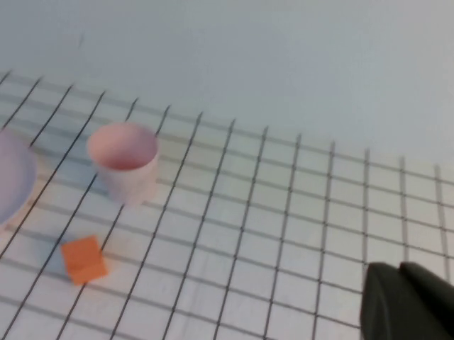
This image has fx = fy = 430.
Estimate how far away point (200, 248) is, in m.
0.51
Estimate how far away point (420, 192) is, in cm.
58.6
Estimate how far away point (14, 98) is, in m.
0.61
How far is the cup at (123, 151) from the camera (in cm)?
52.6
